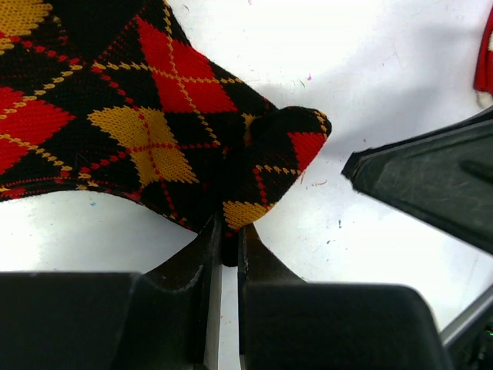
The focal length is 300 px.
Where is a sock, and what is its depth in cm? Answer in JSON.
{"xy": [113, 108], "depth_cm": 11.4}
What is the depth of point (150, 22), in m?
0.120
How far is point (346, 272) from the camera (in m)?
0.230
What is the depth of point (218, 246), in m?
0.102
